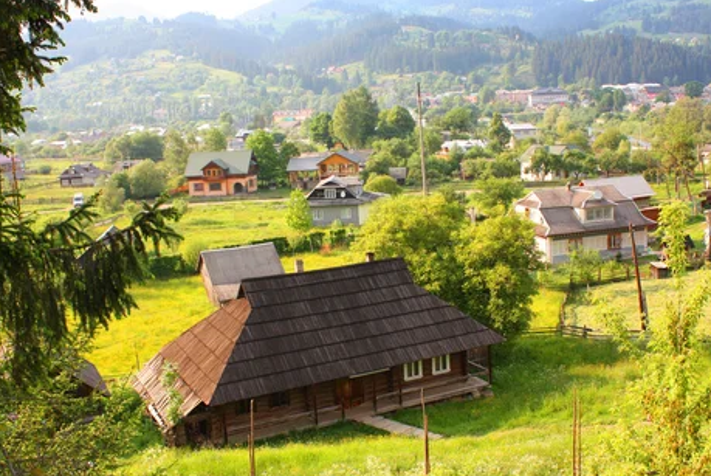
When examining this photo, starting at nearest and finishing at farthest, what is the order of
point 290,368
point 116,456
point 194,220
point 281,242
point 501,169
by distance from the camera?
point 116,456 → point 290,368 → point 281,242 → point 194,220 → point 501,169

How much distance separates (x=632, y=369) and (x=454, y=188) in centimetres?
5023

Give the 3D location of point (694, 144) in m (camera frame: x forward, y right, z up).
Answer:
(77.57, 35.49, 9.73)

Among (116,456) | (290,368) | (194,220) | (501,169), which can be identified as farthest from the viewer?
(501,169)

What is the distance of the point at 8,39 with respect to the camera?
6.38 metres

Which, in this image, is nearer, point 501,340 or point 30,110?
point 30,110

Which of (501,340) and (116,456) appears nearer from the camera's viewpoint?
(116,456)

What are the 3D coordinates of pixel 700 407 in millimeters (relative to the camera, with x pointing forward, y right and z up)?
(7657, 3558, -1741)

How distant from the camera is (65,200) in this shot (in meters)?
73.1

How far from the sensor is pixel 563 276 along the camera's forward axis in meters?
41.4

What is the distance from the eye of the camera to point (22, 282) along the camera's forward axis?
20.8ft

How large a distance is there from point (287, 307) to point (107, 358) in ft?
35.2

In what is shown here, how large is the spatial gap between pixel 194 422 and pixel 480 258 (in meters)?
12.5

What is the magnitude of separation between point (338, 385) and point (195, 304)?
16.4 metres

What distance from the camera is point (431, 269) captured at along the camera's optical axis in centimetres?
2770

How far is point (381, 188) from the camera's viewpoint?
6511cm

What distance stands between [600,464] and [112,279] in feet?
18.2

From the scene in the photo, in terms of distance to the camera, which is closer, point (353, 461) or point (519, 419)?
point (353, 461)

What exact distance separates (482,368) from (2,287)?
20.3 metres

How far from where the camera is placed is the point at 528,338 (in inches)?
1141

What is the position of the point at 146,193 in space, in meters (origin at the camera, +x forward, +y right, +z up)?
(72.73, -21.11, 4.53)

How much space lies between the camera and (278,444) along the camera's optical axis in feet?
65.8

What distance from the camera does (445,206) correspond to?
3053 cm
